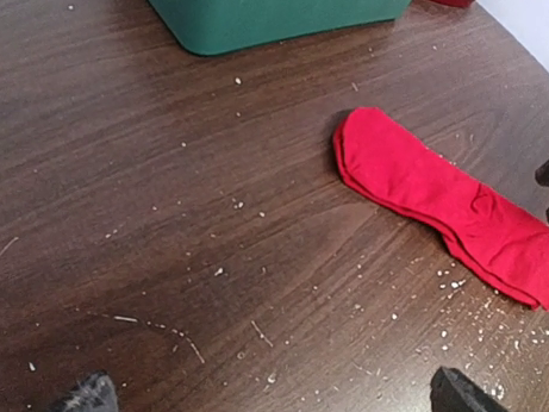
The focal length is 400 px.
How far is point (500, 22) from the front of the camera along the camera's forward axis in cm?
60.8

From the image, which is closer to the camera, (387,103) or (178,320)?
(178,320)

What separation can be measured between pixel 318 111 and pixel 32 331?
25.9 cm

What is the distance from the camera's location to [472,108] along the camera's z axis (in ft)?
1.271

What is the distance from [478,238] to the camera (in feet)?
0.947

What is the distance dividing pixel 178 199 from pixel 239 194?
41 millimetres

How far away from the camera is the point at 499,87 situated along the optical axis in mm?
434

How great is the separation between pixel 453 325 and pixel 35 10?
0.439 meters

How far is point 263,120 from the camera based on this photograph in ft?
0.973

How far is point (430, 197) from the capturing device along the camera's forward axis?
11.35 inches

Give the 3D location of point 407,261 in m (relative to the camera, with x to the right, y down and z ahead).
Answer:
(0.094, 0.040, 0.271)

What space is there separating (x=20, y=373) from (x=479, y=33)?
63.8 cm

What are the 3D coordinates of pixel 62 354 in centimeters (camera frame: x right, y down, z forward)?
(-11.3, 8.0, 18.4)

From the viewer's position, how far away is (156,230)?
23.4 centimetres

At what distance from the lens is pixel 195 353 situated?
0.677 ft

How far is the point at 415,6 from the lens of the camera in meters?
0.471

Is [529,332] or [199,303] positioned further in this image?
[529,332]

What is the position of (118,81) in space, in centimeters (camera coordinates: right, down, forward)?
(-11.9, -9.4, 27.9)

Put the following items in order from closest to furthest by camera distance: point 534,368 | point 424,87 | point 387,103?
point 534,368 → point 387,103 → point 424,87

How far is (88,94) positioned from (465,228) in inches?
11.84

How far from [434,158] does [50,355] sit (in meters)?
0.313

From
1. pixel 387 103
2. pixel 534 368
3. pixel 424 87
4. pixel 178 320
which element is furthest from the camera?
pixel 424 87

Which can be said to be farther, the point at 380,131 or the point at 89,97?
the point at 380,131
